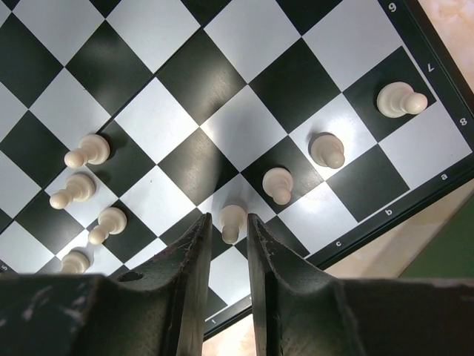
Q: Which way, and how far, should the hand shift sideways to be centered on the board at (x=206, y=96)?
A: 1.1 cm left
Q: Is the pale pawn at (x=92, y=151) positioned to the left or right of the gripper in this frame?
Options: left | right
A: left
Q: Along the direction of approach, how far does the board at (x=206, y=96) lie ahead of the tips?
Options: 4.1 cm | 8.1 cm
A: 4.1 cm
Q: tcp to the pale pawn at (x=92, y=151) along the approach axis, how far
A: 2.3 cm
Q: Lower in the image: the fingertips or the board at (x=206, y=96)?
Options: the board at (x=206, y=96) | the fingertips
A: the fingertips
